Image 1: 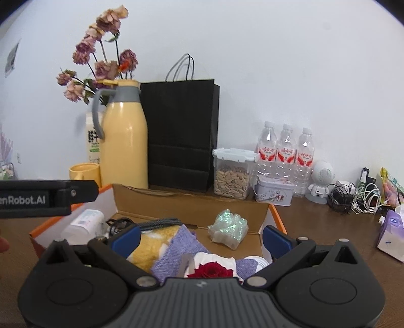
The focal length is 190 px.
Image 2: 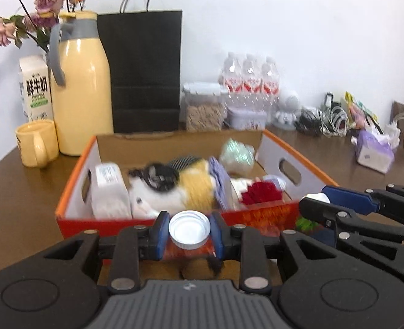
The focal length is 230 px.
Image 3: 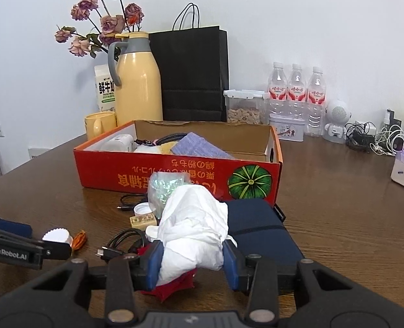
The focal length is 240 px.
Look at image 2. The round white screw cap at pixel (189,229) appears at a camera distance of one hundred thirty-four millimetres.
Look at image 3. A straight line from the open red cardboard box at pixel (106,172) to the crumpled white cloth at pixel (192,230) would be two hundred seventy-three millimetres long.
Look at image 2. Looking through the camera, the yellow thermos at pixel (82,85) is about three hundred ninety-three millimetres away.
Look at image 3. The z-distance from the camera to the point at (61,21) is eight hundred fifty-nine millimetres.
